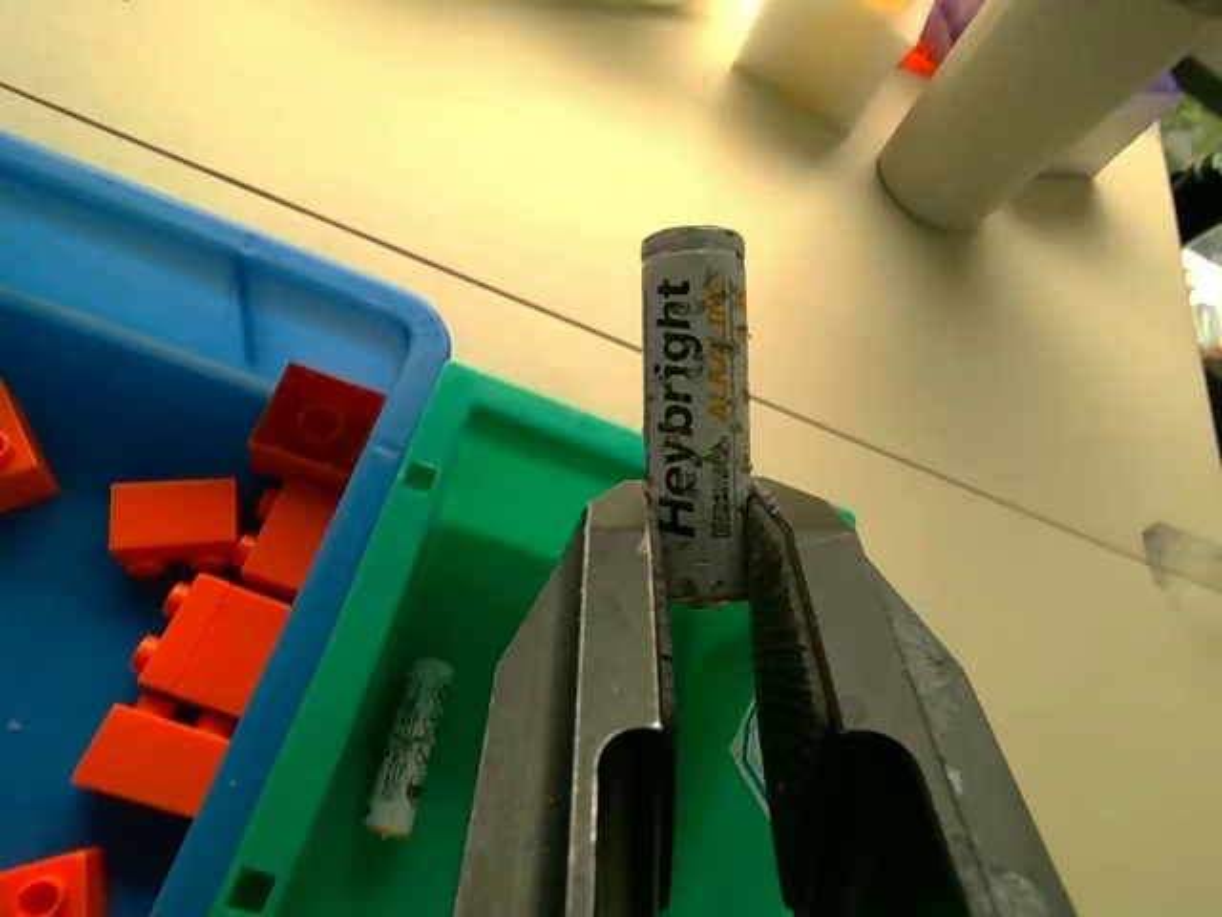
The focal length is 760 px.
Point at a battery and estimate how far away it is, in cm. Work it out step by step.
Pixel: (694, 411)
Edges: (692, 227), (701, 602)
Apparent span = √((701 - 692)² + (602 - 227)²) = 375 px
Real span ≈ 4.6 cm
Depth = focal length · real span / apparent span = 760 · 4.6 / 375 = 9.3 cm
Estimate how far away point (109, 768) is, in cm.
15.9
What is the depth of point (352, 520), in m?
0.160
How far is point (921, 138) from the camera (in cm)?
37.9
